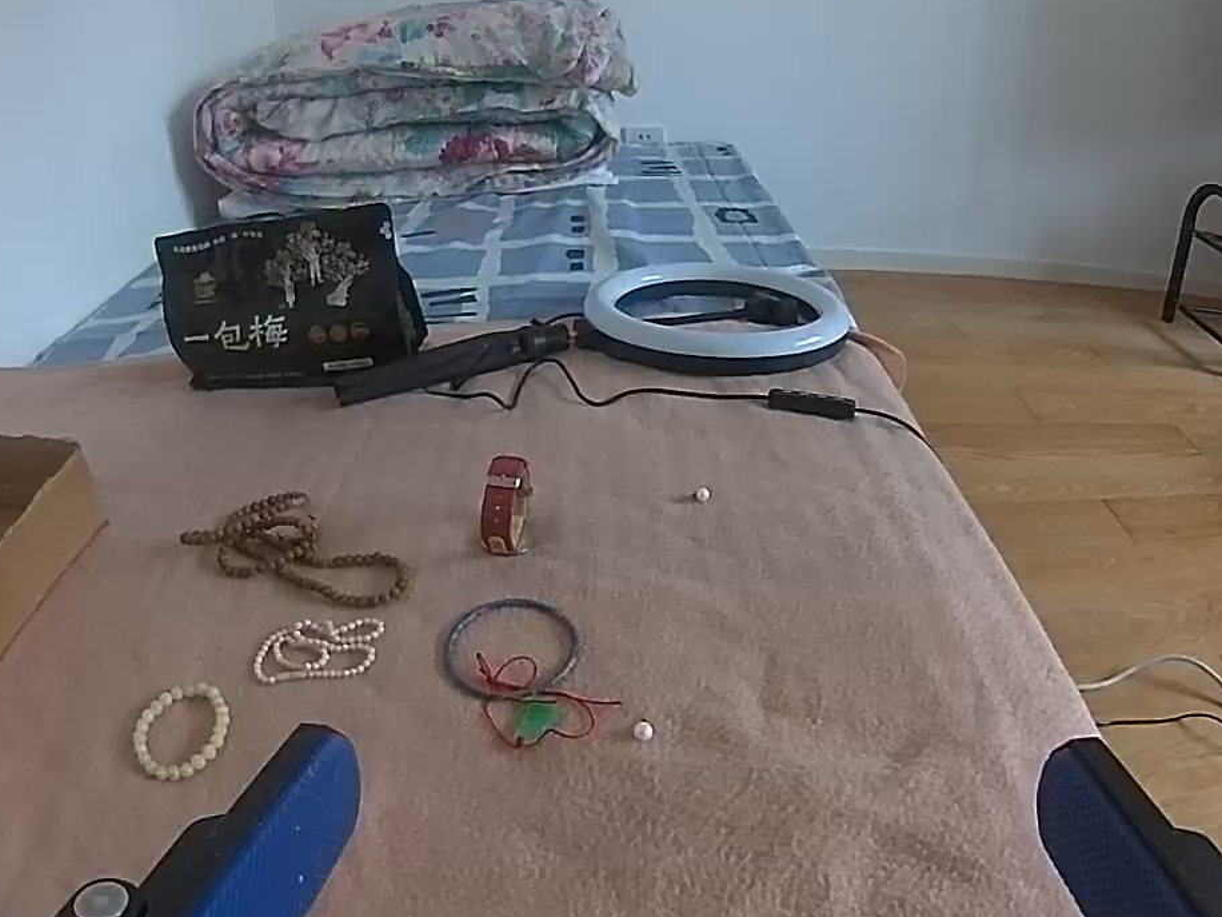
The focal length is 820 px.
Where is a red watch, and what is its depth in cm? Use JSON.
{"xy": [502, 525], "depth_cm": 45.7}
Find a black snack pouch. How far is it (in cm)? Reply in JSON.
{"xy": [272, 296], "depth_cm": 62.5}
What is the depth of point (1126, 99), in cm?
167.1
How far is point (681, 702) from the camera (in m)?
0.397
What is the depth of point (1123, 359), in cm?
157.1
